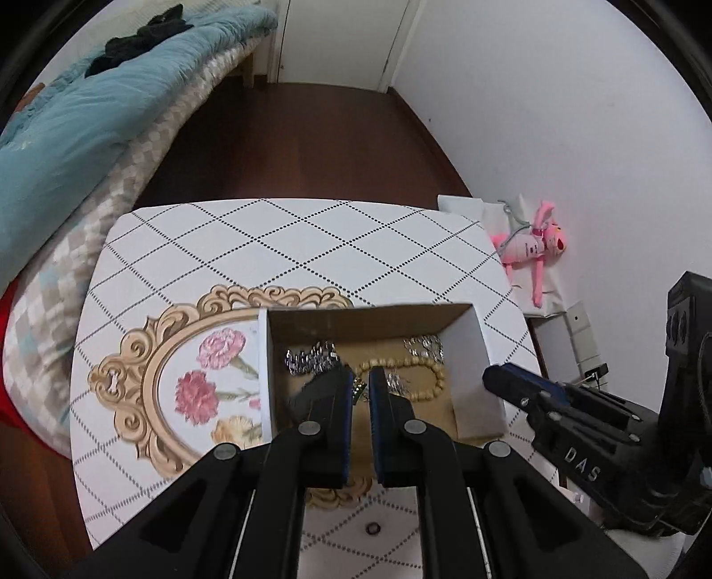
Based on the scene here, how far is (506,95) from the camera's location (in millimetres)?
721

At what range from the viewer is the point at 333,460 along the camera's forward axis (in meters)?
0.07

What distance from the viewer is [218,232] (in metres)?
0.28

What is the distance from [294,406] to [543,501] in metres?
0.16

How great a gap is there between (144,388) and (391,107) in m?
2.10

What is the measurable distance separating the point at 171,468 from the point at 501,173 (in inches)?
47.29

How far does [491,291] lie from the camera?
336 millimetres

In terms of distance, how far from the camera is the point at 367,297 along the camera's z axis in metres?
0.29

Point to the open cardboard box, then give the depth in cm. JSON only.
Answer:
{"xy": [471, 378], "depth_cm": 22.6}

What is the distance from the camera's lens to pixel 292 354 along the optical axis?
9.26 inches

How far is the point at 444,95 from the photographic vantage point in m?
1.10

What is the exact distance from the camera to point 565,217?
63.1 cm

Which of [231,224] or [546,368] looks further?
[546,368]

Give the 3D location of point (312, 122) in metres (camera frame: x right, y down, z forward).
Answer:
(-0.249, -0.979, 1.241)

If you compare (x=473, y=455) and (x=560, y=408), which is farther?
(x=560, y=408)

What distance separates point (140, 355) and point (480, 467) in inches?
11.03

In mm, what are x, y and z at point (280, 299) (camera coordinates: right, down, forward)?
(-77, -3, 262)

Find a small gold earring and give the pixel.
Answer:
(357,386)

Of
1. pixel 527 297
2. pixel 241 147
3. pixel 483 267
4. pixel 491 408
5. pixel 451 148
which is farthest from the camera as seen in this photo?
pixel 451 148
